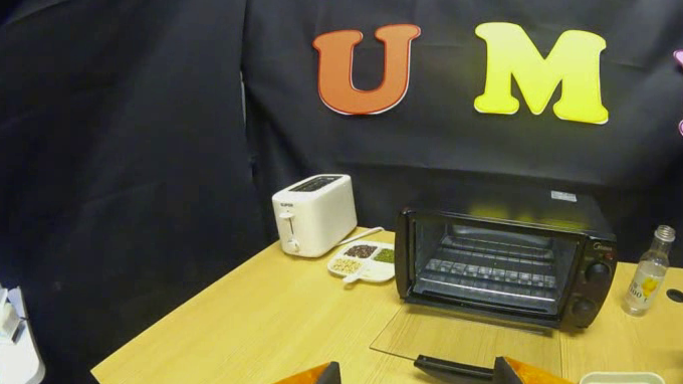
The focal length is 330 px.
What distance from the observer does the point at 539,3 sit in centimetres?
55.2

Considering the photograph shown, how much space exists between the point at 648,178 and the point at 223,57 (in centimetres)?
118.0

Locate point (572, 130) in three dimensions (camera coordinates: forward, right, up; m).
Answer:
(0.584, 0.509, 0.183)

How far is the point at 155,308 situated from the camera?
78.4 cm

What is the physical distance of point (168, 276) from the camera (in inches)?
32.10

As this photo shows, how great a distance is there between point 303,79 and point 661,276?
963 mm

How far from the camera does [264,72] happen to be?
0.865m

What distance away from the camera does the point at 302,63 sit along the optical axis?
0.846m

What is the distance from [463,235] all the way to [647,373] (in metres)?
0.449

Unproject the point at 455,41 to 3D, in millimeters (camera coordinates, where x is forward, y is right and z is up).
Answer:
(683, 251, 435)

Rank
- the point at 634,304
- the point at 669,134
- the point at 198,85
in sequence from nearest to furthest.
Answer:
the point at 634,304, the point at 669,134, the point at 198,85

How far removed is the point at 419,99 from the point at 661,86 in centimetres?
62.3

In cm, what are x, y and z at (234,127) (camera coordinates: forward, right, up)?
(90.0, -32.3, 22.0)

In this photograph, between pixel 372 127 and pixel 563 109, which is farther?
pixel 372 127

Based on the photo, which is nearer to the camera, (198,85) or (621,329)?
(621,329)

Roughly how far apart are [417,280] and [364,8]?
2.616ft

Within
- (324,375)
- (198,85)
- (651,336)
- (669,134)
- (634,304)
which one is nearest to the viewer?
(324,375)

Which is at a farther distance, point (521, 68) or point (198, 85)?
point (198, 85)

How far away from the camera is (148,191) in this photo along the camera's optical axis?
75.8cm

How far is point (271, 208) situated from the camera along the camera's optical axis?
1.013 m

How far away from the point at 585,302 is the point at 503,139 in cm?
47.5

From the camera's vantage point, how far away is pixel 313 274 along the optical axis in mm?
628

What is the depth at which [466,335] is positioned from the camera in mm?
402
